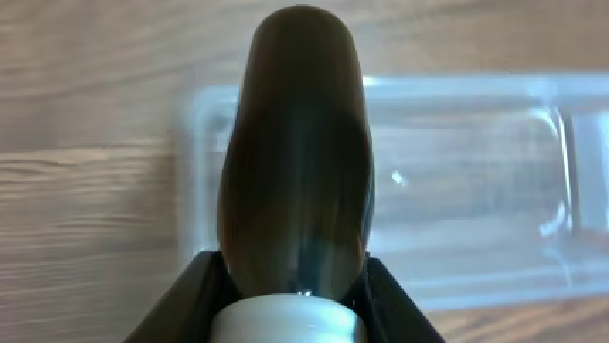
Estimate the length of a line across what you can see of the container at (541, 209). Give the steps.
True size ≈ 18.5 cm
Edges: (532, 75), (538, 299)
Apparent size = √((538 - 532)² + (299 - 75)²) = 224 px
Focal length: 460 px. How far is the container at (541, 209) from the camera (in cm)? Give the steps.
Depth = focal length × true size / apparent size = 460 × 18.5 / 224 = 38.0 cm
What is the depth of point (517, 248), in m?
0.38
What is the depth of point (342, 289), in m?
0.08
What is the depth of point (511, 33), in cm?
39.2
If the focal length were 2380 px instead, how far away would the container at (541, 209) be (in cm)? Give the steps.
Depth = focal length × true size / apparent size = 2380 × 18.5 / 224 = 196.6 cm
